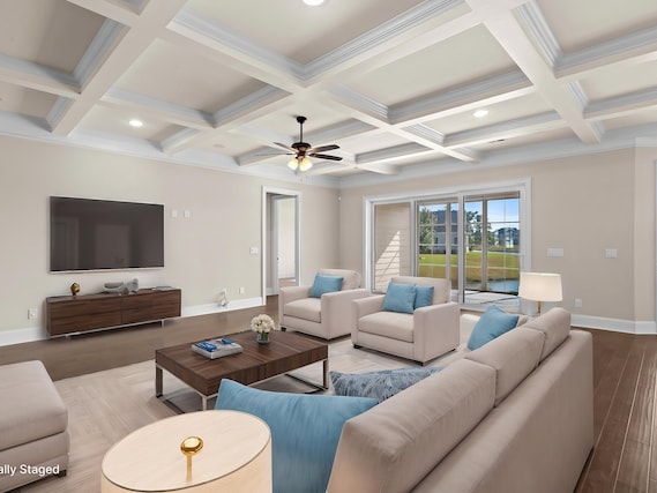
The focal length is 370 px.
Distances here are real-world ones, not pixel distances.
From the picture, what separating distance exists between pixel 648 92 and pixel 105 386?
578cm

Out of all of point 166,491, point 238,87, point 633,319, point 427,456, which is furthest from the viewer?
point 633,319

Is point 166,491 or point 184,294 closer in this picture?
point 166,491

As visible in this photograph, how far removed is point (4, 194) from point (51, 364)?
7.19 feet

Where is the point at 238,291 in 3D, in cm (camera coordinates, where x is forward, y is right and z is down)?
(666, -163, 81)

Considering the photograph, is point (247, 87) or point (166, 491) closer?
point (166, 491)

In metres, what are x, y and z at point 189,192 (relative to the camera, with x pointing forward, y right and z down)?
(6.01, -2.27, -0.89)

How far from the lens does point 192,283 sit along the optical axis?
6030 mm

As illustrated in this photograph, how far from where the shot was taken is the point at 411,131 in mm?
4629

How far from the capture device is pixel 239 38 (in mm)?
2732

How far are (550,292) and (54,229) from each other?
218 inches

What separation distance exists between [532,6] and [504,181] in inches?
156

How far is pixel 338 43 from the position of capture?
9.24 feet

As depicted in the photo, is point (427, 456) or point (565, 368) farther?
point (565, 368)

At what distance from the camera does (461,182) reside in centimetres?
657

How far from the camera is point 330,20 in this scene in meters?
2.55

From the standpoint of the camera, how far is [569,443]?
1728 mm

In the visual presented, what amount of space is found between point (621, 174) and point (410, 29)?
4.30 meters

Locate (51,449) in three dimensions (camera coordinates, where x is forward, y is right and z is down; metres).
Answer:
(1.89, -1.43, 1.05)

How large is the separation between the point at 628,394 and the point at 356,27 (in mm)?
3529

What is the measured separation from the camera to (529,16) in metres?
2.47

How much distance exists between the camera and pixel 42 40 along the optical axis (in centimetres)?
279

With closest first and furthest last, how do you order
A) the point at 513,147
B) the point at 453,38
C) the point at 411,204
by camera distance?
the point at 453,38
the point at 513,147
the point at 411,204
